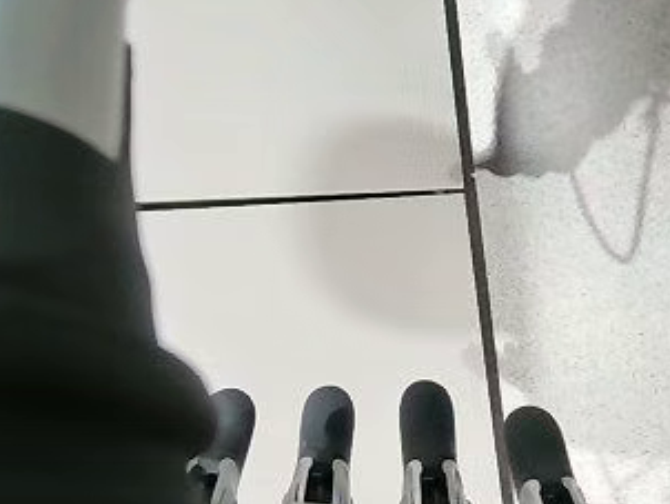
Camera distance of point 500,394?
~25.2 in.
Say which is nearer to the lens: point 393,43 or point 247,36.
Point 247,36.
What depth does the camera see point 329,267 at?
~14.8 in.
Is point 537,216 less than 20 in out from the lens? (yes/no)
No.
